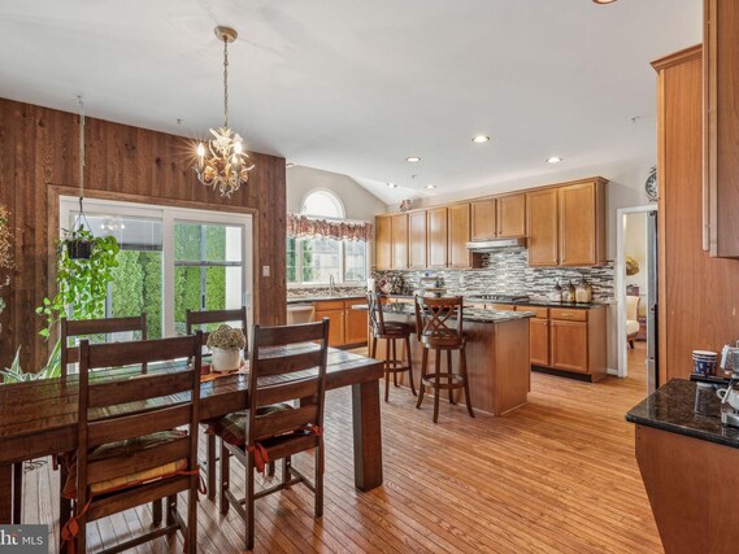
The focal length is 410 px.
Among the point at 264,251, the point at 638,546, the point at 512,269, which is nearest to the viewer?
the point at 638,546

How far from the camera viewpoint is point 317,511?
215cm

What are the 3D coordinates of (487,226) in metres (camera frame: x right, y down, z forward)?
(1.69, -0.72, 5.91)

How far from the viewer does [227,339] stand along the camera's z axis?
2.22 meters

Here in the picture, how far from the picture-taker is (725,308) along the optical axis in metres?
1.68

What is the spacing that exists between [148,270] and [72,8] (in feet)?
7.56

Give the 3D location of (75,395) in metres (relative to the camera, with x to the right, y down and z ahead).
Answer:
(-1.31, 0.53, 1.86)

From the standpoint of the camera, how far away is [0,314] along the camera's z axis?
315cm

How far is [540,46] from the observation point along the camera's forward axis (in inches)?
93.9

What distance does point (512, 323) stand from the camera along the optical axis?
379cm

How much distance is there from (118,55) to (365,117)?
5.85 feet

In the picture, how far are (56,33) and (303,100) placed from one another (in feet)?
4.88

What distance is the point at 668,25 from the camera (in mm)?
2170

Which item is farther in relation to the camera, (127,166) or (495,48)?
(127,166)

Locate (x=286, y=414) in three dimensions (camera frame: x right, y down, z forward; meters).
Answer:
(-0.41, 0.67, 2.03)

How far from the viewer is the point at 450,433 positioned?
3.23 m

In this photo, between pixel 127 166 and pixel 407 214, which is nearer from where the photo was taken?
pixel 127 166

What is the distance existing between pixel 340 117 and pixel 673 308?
9.03 feet

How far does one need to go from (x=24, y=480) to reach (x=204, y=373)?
4.67ft

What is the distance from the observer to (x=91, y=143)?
11.6 feet

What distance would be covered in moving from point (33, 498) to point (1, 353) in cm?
141

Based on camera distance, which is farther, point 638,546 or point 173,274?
point 173,274

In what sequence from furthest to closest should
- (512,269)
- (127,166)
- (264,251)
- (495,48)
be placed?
(512,269), (264,251), (127,166), (495,48)
